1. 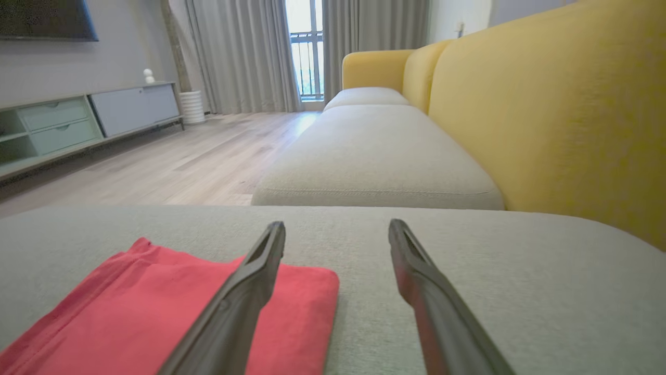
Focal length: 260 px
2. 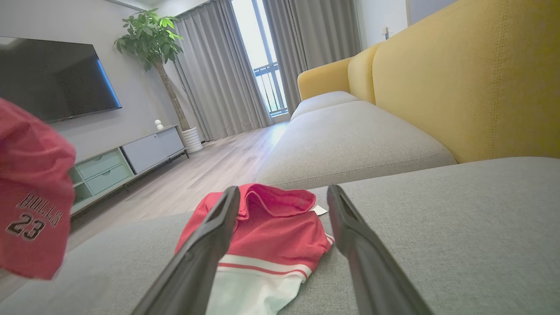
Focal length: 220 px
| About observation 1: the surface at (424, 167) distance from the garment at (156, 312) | 0.54 m. |
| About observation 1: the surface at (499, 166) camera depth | 0.59 m. |
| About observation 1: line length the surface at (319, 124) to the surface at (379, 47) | 2.66 m. |
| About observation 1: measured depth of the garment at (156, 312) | 0.18 m. |
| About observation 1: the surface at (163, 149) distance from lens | 2.13 m. |
